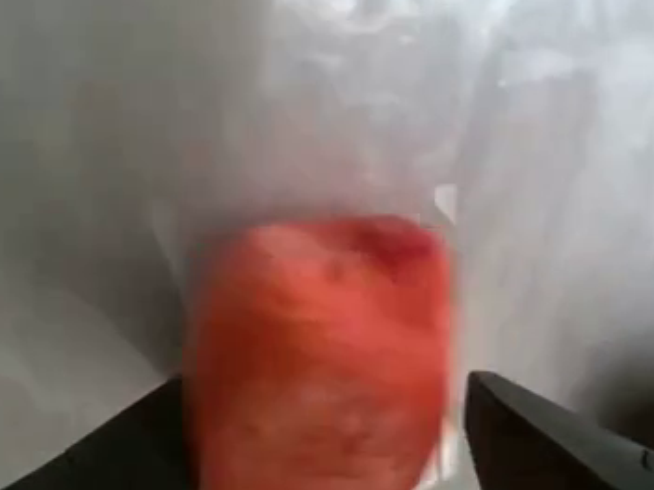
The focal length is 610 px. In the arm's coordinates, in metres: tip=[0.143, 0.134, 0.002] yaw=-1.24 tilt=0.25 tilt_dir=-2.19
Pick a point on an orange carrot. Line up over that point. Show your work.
Orange carrot: pixel (316, 424)
Spot straight below the gripper: (331, 400)
Gap right in the picture ≈ -0.008 m
Gap up in the picture ≈ 0.014 m, ignoring height (the point only appears below the landing spot because of the viewpoint)
Picture right, in the arm's axes = (cos(yaw), sin(yaw)) = (cos(-1.24), sin(-1.24)) = (0.325, -0.946)
Picture up, in the arm's axes = (-sin(yaw), cos(yaw)) = (0.946, 0.325)
Move = gap right × picture right + gap up × picture up = -0.008 × (0.325, -0.946) + 0.014 × (0.946, 0.325) = (0.011, 0.012) m
Target = tip + move = (0.143, 0.134) + (0.011, 0.012) = (0.154, 0.146) m
Distance to move = √(0.011² + 0.012²) = 0.016 m
Lined up already (within 0.02 m)? 0.016 < 0.02, so yes
